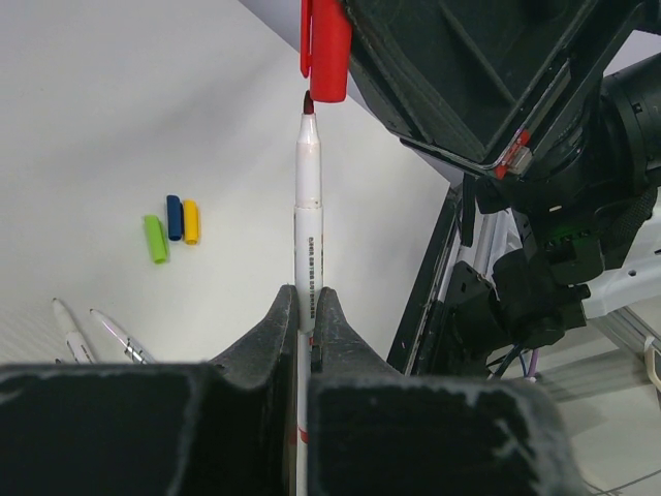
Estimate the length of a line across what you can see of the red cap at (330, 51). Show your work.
Actual size ~ 1.4 cm
Opposite edges: (301, 51), (349, 51)
Size in the image = 349 - 301 = 48 px
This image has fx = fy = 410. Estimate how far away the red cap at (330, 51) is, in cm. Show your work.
Depth = focal length * actual size / size in the image = 410 * 1.4 / 48 = 12.0 cm
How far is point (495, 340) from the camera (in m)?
0.420
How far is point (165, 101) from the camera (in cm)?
42.2
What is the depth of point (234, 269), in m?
0.368
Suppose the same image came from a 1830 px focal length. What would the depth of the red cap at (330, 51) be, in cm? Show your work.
Depth = focal length * actual size / size in the image = 1830 * 1.4 / 48 = 53.4 cm
